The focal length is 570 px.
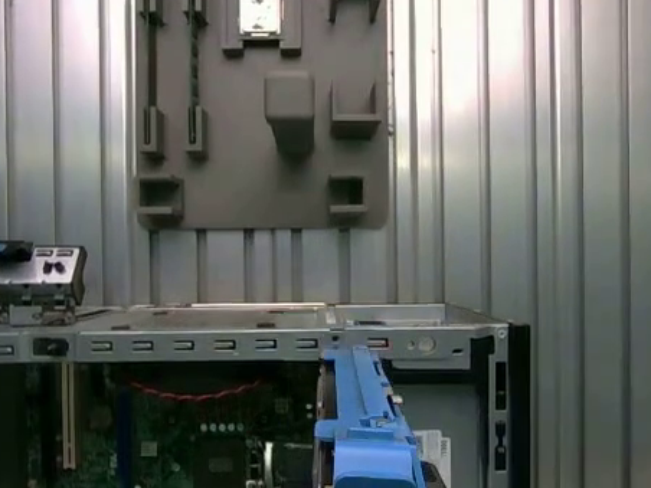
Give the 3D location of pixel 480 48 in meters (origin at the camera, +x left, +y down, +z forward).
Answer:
(-0.130, -0.164, 0.482)

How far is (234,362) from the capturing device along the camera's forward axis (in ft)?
1.026

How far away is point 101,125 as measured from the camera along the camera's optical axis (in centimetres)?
47.5

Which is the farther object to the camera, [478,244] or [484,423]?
[478,244]

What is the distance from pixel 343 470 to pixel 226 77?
1.322 feet

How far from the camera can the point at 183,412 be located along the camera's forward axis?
1.486 ft

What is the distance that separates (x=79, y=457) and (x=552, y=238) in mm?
427

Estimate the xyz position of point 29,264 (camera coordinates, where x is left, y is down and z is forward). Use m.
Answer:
(0.180, 0.012, 0.345)

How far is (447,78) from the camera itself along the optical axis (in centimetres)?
48.1

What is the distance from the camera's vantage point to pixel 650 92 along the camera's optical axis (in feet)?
1.585

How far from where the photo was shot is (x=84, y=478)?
451mm

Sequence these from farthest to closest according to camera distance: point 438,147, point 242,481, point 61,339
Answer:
1. point 438,147
2. point 242,481
3. point 61,339

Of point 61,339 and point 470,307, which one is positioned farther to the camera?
point 470,307

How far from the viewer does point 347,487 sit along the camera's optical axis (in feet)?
0.393

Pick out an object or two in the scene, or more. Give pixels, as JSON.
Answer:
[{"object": "fixture board", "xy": [259, 97]}]

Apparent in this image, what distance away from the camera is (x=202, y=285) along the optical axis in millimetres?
470

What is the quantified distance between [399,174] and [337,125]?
7.0 cm

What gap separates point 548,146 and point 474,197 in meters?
0.076
